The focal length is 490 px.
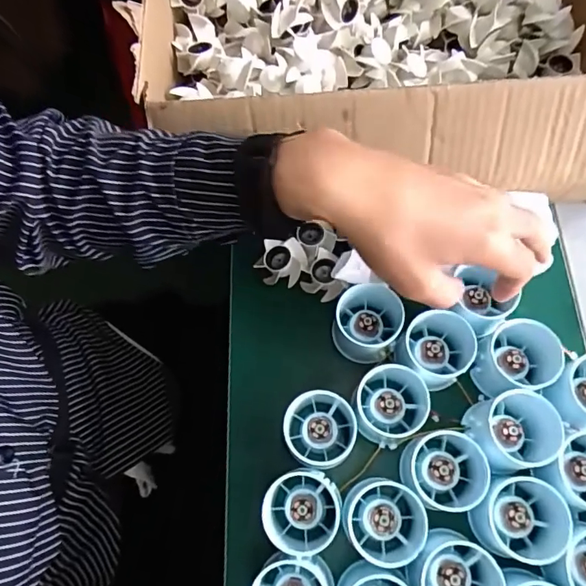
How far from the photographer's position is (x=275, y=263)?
1.409 ft

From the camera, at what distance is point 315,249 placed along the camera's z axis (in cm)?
43.0

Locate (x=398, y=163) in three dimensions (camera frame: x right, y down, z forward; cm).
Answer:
(6.2, -7.5, 28.3)

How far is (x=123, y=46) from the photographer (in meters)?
1.096

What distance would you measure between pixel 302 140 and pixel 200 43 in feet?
0.832

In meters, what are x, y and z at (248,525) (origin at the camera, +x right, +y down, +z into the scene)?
(-0.038, 0.199, 0.418)

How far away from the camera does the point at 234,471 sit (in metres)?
0.434

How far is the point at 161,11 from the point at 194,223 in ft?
0.876

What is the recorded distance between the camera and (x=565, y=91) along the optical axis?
354 millimetres

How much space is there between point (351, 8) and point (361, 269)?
26.1cm

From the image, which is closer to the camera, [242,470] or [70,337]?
[242,470]

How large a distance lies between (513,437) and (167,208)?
0.289 m

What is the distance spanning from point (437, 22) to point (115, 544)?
0.621m

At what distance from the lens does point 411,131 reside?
36.7 centimetres

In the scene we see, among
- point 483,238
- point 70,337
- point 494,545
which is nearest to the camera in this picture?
point 483,238

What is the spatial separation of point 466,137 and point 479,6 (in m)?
0.198

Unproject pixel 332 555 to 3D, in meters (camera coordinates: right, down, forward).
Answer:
(0.029, 0.195, 0.363)

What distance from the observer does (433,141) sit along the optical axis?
1.215ft

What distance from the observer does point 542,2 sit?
459 mm

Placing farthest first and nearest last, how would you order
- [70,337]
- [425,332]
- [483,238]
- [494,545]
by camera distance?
1. [70,337]
2. [425,332]
3. [494,545]
4. [483,238]

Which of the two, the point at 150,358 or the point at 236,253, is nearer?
the point at 236,253

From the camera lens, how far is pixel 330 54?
454mm

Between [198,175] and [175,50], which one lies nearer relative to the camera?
[198,175]
